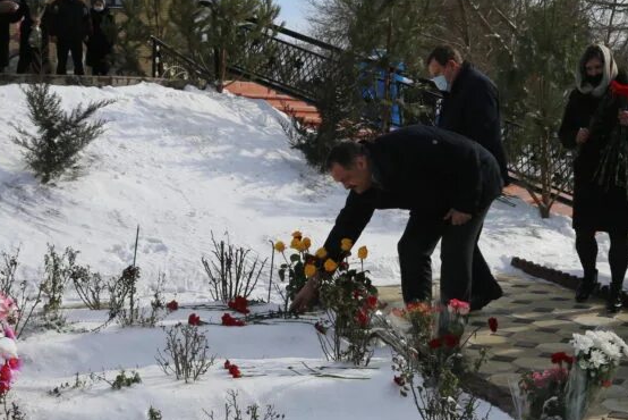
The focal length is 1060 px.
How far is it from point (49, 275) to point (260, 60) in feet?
23.2

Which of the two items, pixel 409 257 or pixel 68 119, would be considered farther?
pixel 68 119

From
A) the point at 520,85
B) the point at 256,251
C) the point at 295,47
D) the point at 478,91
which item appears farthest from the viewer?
the point at 295,47

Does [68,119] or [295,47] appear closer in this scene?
[68,119]

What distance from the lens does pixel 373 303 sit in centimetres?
567

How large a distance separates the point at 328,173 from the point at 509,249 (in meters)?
2.64

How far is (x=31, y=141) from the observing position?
36.1 feet

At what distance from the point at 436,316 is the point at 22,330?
7.90 ft

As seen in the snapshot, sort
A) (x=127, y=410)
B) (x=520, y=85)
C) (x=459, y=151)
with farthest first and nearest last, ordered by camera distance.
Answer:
(x=520, y=85) > (x=459, y=151) > (x=127, y=410)

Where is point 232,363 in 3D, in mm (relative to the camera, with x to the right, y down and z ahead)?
(-426, 808, 5588)

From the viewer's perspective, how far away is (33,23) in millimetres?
15379

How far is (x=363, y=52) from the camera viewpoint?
13.4m

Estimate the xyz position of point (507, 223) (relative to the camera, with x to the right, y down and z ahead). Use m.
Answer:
(2.12, 0.14, 11.64)

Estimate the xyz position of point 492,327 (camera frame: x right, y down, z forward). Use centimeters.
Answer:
(87, 57, 514)

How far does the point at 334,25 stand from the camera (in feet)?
108

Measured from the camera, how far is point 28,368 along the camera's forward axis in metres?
5.56

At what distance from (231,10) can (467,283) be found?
9170 millimetres

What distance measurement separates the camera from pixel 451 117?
23.5ft

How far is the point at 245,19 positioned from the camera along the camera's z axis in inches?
577

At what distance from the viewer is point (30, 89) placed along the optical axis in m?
11.4

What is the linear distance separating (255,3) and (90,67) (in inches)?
115

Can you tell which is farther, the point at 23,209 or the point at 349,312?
the point at 23,209

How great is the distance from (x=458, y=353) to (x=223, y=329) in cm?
168
